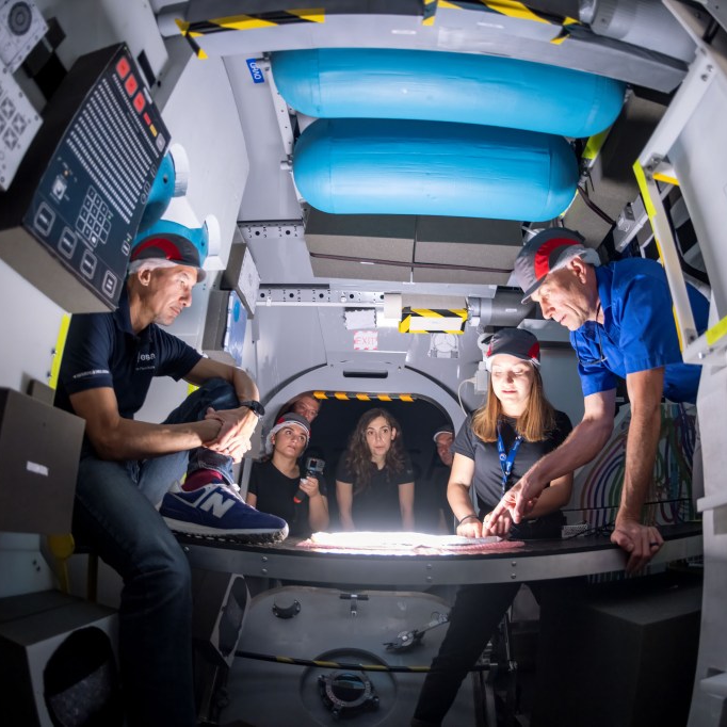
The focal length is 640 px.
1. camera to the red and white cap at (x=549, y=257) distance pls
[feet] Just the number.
6.4
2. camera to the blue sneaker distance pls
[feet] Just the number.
5.1
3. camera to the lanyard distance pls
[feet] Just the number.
7.4
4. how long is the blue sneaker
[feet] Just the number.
1.0
